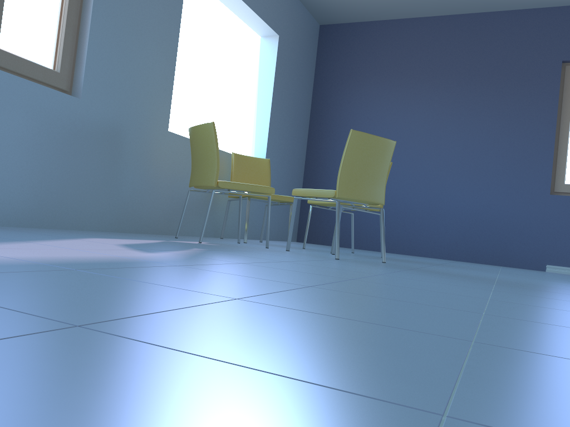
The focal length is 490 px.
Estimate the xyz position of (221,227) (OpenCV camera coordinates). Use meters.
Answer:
(-0.53, 0.12, 4.09)

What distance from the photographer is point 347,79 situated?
5.47 metres

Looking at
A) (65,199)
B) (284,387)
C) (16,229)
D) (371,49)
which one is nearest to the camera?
(284,387)

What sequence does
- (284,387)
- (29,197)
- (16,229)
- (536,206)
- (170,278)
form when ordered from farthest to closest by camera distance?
(536,206)
(29,197)
(16,229)
(170,278)
(284,387)

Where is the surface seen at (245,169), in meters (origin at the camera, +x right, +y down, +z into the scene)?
(-0.32, -0.35, 3.96)

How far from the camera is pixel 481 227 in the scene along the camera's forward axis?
4.79m

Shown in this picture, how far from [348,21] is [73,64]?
3.60 m

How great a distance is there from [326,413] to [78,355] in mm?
227

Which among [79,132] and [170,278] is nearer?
[170,278]

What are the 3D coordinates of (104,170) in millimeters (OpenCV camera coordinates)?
(-1049, -251, 2876)

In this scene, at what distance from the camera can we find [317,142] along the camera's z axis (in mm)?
5559

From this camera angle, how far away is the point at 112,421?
31 centimetres

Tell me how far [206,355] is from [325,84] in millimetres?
5362

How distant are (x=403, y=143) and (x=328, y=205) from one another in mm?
1904

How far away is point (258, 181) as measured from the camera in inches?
158

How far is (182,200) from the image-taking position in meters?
3.58

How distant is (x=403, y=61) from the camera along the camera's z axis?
5226 mm

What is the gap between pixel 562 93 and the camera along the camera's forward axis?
4647 millimetres

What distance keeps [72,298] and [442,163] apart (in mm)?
4727

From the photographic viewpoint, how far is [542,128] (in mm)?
4639

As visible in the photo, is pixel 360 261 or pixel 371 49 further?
pixel 371 49

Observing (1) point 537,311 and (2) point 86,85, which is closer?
(1) point 537,311

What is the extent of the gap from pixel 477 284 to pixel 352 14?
420 centimetres
